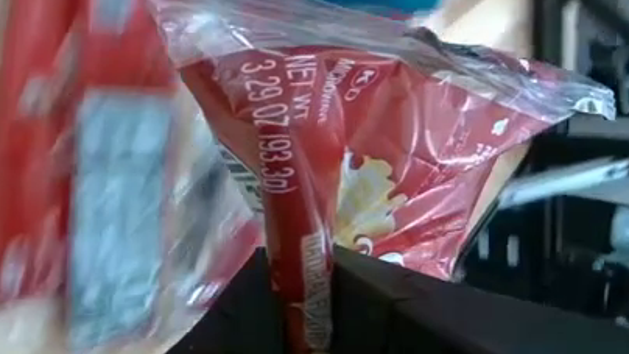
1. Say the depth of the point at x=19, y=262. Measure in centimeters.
17.3 centimeters from the camera.
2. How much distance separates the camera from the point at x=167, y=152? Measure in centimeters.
About 21.9 centimeters.
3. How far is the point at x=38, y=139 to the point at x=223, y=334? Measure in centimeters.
Straight line: 14.4 centimeters.
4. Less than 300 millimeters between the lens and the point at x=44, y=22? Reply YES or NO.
YES
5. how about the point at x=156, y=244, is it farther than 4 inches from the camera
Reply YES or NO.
YES
